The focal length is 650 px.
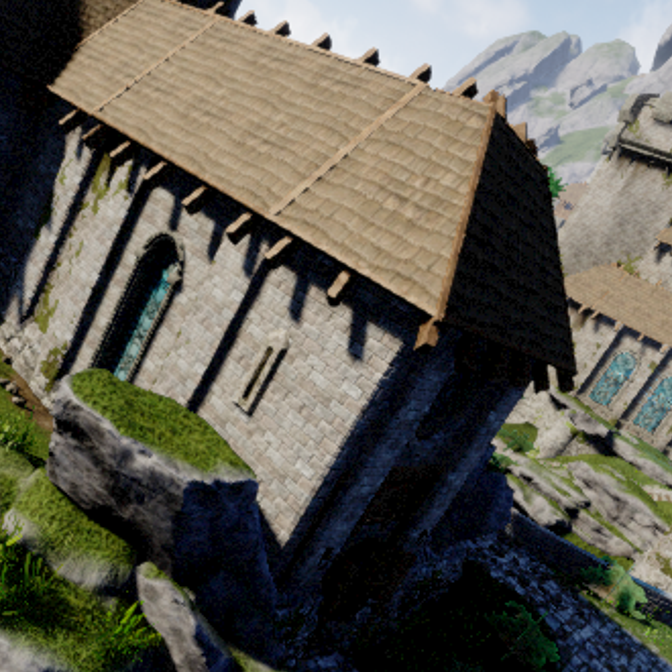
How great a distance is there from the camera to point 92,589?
25.0ft

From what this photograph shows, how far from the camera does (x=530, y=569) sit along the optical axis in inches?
800

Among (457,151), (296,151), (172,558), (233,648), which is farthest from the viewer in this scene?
(296,151)

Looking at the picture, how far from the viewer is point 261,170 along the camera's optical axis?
11.5 metres

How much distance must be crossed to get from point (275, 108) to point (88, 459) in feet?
25.4

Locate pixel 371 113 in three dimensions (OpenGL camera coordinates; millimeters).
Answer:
(541, 3884, -11827)

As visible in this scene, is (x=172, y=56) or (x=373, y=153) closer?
(x=373, y=153)

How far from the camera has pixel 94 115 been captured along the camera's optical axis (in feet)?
45.1

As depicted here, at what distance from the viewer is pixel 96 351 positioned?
43.9 feet

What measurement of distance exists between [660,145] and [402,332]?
45680mm

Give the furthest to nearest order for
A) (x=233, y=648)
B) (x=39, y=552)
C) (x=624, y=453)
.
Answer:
(x=624, y=453), (x=233, y=648), (x=39, y=552)

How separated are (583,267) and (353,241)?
44.0 meters

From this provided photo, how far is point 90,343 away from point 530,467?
2457 centimetres

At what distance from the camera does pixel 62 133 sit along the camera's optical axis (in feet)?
50.5

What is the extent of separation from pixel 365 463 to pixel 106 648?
4789 millimetres

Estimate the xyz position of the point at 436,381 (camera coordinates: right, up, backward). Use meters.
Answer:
(1.54, -0.75, -10.68)

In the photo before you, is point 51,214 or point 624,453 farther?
point 624,453

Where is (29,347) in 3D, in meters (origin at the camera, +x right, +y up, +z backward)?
(-7.22, -0.26, -14.47)

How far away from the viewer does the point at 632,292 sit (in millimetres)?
46320

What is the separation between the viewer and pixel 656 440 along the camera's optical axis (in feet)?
142

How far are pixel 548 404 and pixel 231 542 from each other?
1582 inches

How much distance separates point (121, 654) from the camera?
286 inches

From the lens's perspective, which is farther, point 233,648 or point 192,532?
point 233,648
